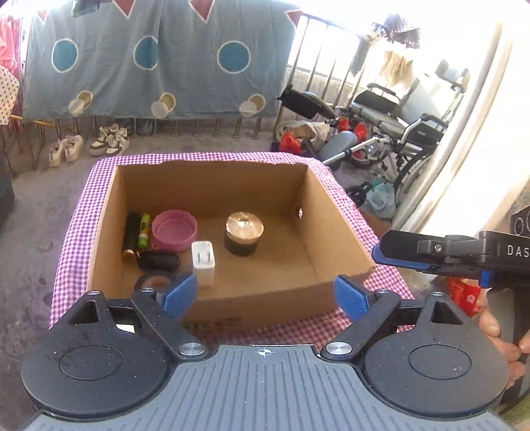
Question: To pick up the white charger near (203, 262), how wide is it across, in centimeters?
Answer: approximately 2.8 cm

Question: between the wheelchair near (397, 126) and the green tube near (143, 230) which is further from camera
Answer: the wheelchair

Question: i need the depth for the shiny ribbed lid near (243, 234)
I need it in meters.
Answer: approximately 0.354 m

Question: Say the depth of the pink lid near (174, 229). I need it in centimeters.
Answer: approximately 36.9 cm

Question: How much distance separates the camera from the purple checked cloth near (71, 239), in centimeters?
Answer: approximately 31.2 cm

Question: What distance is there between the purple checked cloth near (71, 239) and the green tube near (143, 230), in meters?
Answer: approximately 0.135 m

